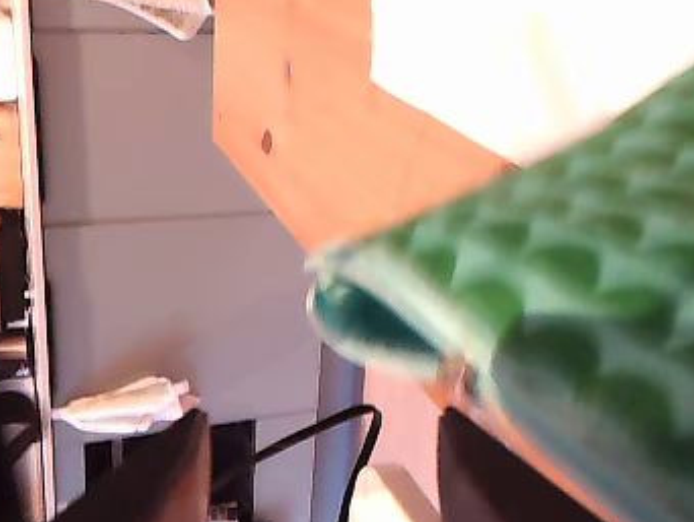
Pixel (108, 321) sits 2.2m from the camera.
Of the two, pixel (293, 51) and pixel (230, 230), the one nearest the camera is pixel (293, 51).
The distance from the camera to pixel (47, 240) comes out to 2.1m.
From the viewpoint of this photo, pixel (126, 5) is 1.9m away.
Taking depth into account, pixel (108, 321) and pixel (224, 352) are 0.3m apart.
The z-distance from the camera to pixel (191, 175) is 2.2m.
The photo places pixel (224, 352) at a depth of 2.4m.
